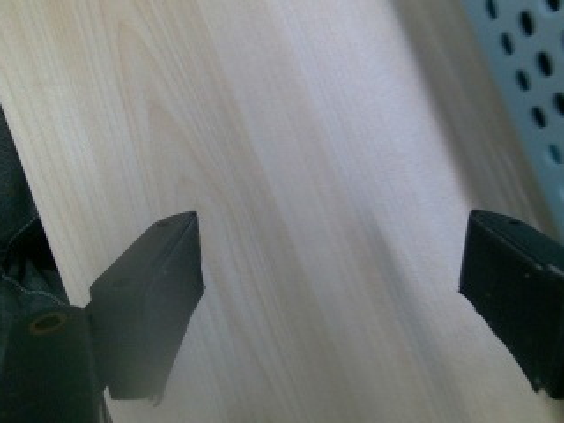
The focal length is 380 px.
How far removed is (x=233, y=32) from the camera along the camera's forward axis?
17.7 centimetres

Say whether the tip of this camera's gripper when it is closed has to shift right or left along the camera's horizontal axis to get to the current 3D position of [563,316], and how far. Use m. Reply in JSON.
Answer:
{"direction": "right", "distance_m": 0.035}

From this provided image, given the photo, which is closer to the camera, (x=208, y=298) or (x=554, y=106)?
(x=554, y=106)

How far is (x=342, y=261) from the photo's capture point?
168 mm

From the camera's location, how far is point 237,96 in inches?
6.95

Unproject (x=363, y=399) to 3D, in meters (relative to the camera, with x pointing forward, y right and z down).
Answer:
(0.166, 0.036, 0.082)

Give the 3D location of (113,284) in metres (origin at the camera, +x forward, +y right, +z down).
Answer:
(0.069, -0.030, 0.013)

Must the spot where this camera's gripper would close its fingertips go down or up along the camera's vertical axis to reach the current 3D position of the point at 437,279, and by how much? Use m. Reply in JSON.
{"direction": "down", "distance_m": 0.023}

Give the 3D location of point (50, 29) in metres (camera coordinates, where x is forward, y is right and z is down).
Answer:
(0.189, -0.112, -0.089)

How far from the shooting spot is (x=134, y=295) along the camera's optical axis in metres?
0.068

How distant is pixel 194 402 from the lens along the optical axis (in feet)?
0.576

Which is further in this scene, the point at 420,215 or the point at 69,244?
the point at 69,244

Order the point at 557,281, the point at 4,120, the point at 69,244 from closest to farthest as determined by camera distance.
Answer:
the point at 557,281
the point at 69,244
the point at 4,120

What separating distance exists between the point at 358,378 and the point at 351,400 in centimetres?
1.1

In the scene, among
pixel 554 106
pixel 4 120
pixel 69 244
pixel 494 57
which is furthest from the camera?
pixel 4 120

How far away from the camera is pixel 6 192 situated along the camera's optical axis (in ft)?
1.050

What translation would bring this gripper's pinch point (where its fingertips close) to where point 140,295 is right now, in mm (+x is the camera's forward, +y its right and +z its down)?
(-43, -38, 8)

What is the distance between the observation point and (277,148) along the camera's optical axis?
173mm

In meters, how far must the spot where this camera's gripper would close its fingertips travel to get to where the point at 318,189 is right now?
0.061

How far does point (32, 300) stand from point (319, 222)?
0.882 ft

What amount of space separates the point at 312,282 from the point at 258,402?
59mm

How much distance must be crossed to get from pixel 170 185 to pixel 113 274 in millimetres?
111

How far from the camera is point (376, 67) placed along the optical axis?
16.8 cm

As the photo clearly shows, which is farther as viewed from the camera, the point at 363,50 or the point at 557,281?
the point at 363,50

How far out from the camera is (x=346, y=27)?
170 mm

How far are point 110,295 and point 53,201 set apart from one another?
143mm

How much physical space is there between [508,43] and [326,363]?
15.0 cm
